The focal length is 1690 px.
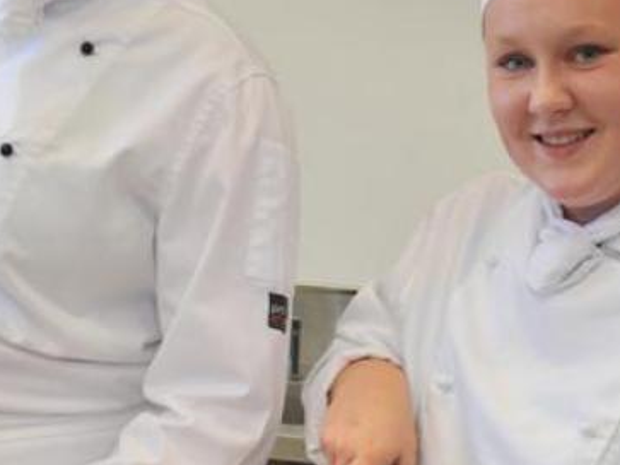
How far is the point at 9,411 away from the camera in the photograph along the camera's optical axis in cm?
143

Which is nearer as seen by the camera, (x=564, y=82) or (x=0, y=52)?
(x=564, y=82)

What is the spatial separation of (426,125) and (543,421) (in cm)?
139

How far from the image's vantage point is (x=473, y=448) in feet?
4.37

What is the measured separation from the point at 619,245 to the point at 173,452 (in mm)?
388

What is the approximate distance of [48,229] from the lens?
1.38 m

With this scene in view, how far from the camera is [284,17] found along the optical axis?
2.73 metres

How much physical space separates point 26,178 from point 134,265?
11 centimetres

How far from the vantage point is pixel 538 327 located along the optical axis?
1344mm

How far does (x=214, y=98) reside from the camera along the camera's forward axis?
1404 millimetres

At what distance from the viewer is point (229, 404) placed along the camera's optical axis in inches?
53.7

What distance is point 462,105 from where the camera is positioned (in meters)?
2.63

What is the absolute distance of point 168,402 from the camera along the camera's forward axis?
1365 mm

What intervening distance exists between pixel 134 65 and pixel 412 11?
1276 millimetres

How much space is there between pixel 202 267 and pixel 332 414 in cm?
16

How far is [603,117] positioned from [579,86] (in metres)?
0.03

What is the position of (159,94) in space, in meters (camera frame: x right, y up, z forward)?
(-0.13, 0.11, 1.41)

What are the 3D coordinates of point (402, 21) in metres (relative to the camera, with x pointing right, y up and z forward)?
(0.14, 0.33, 2.66)

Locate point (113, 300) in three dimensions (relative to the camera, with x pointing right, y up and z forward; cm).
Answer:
(-17, -6, 142)
